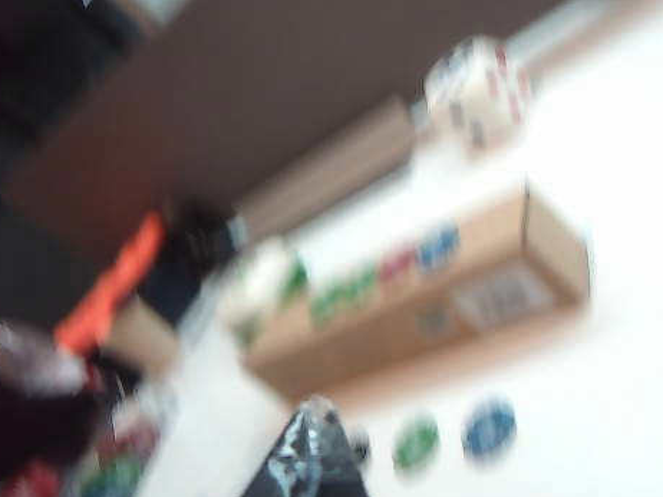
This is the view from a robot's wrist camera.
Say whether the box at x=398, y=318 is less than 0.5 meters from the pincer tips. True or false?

True

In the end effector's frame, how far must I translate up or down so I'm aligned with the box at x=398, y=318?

Down: 0.253 meters

